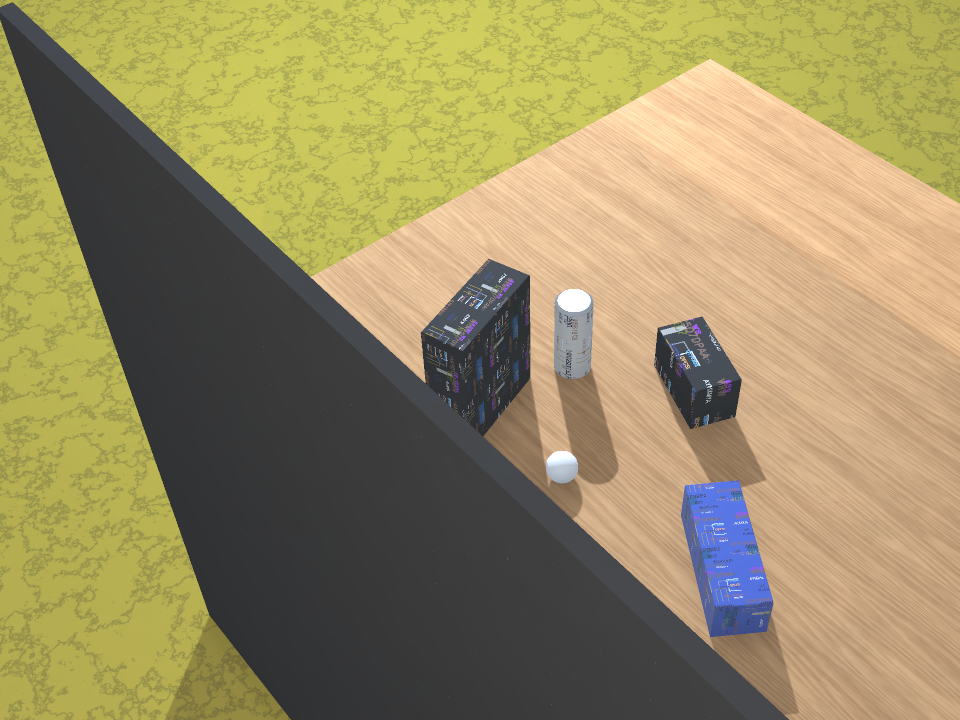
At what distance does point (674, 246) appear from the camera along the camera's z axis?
6.578 feet

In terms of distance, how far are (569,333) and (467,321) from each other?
0.188m

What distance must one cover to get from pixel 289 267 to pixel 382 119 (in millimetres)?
2308

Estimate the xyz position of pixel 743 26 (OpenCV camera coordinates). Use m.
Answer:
(0.740, -0.937, 3.595)

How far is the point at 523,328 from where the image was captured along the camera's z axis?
1.730m

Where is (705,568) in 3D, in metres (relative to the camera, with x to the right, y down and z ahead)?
(0.268, 0.248, 1.521)

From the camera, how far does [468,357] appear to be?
160.9 cm

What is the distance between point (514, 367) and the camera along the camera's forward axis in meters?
1.756

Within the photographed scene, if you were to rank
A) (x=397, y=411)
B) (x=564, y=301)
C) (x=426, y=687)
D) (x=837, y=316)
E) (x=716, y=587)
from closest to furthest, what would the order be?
(x=397, y=411)
(x=426, y=687)
(x=716, y=587)
(x=564, y=301)
(x=837, y=316)

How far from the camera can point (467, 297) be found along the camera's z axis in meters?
1.653

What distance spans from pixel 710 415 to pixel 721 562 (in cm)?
27.4

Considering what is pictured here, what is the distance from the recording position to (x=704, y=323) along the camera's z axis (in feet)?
5.835

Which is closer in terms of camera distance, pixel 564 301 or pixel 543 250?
pixel 564 301

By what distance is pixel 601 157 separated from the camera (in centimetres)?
216.3

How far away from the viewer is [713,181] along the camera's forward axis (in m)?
2.110

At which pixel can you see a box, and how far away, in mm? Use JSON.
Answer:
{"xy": [697, 372], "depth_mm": 1717}

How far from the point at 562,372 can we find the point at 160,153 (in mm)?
750

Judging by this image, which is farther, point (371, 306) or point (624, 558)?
point (371, 306)
